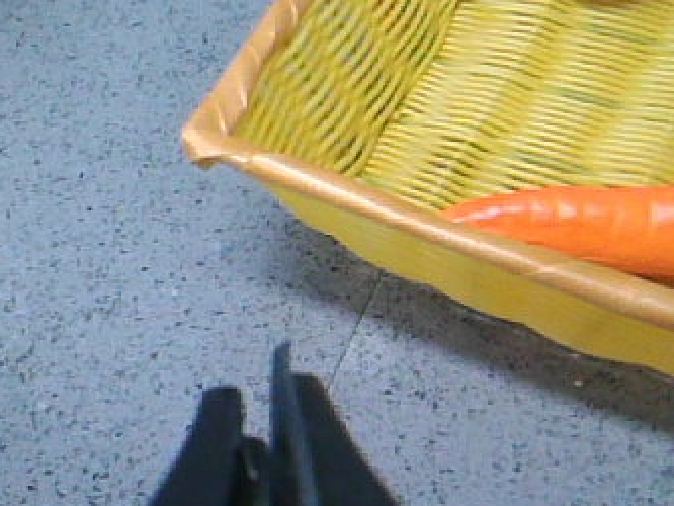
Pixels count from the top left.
How much distance lies between point x=405, y=415 and point x=373, y=266, point to point? [m] 0.061 m
So how far is point x=197, y=274 from point x=553, y=377? [m] 0.129 m
Tell me how far into the scene point x=373, y=266 sits, measured from the camera. [m] 0.372 m
Tell me how far into the scene point x=405, y=415 sits, measured from the camera. [m] 0.337 m
From this vantage point, how far off is point x=320, y=96? [m] 0.358 m
From the camera, how far is point x=197, y=274? [m] 0.365 m
